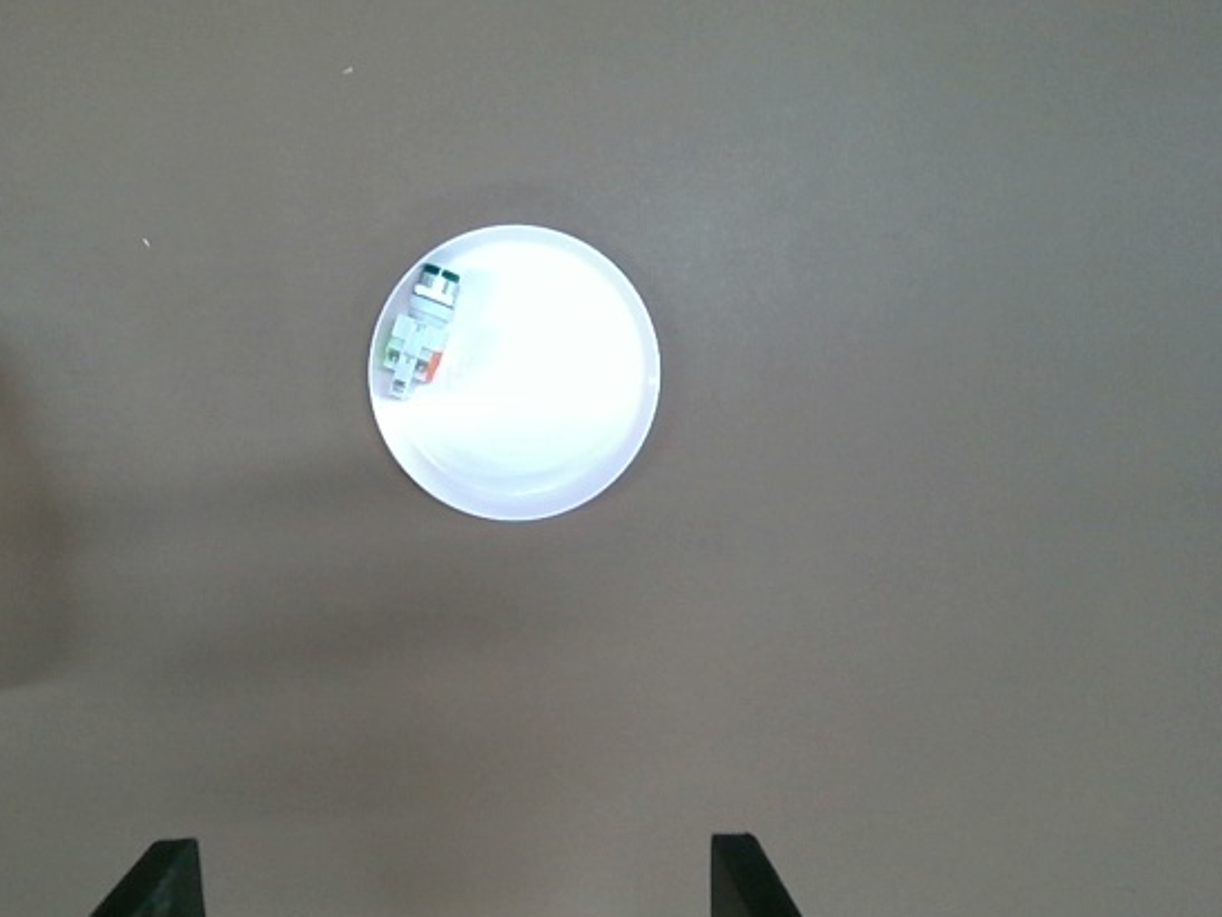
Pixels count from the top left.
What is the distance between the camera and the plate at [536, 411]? 56.5 centimeters
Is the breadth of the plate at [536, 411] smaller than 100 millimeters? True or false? false
